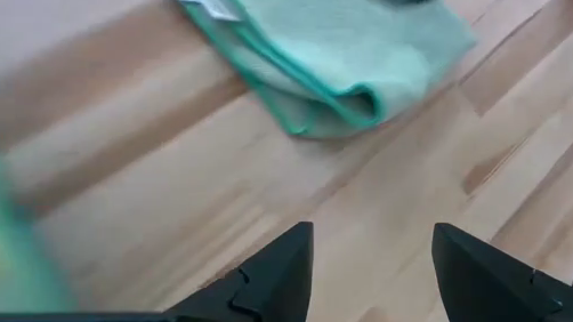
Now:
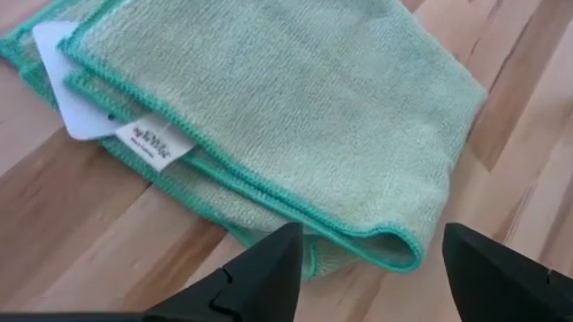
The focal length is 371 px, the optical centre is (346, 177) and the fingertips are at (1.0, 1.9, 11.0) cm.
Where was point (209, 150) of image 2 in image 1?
[252, 23]
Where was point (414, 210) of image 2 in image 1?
[388, 87]
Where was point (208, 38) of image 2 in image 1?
out of view
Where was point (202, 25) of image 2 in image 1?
out of view
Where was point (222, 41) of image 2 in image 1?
out of view
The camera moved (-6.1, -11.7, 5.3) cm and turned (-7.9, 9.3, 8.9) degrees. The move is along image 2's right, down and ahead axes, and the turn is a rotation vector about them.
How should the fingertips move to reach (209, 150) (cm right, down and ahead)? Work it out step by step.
Match in image 1: (252, 23)
Lens distortion: small
With the camera's turn undone = (252, 23) rotated by (7.9, -9.3, -8.9) degrees = (144, -29)
Disparity in y = -29 − 150 = -179 px
Pixels from centre = -29 − 177 = -206 px
Depth = (focal length × move down − pixels from centre × move ahead) / disparity = (371 × (-11.7) − (-206) × 5.3) / (-179) = (-4340.7 − (-1091.8)) / (-179) = -3248.9 / (-179) = 18.2 cm
Right of the camera = (x − centre x) × depth / focal length = (209 − 346) × 18.2 / 371 = -6.7 cm
Down from the camera = (y − centre y) × depth / focal length = (150 − 177) × 18.2 / 371 = -1.3 cm
Offset = (right, down, depth) − fingertips = (-6.7, -1.3, 18.2) − (1.0, 1.9, 11.0) = (-7.7, -3.2, 7.2) cm
Would closing now pinch that exact spot? no
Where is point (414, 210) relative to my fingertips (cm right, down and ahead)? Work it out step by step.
Match in image 1: (388, 87)
Lens distortion: small
With the camera's turn undone = (388, 87) rotated by (7.9, -9.3, -8.9) degrees = (309, 30)
Disparity in y = 30 − 210 = -180 px
Pixels from centre = 30 − 177 = -147 px
Depth = (focal length × move down − pixels from centre × move ahead) / disparity = (371 × (-11.7) − (-147) × 5.3) / (-180) = (-4340.7 − (-779.1)) / (-180) = -3561.6 / (-180) = 19.8 cm
Right of the camera = (x − centre x) × depth / focal length = (414 − 346) × 19.8 / 371 = 3.6 cm
Down from the camera = (y − centre y) × depth / focal length = (210 − 177) × 19.8 / 371 = 1.8 cm
Offset = (right, down, depth) − fingertips = (3.6, 1.8, 19.8) − (1.0, 1.9, 11.0) = (2.6, -0.1, 8.8) cm
Would closing now pinch that exact spot? no
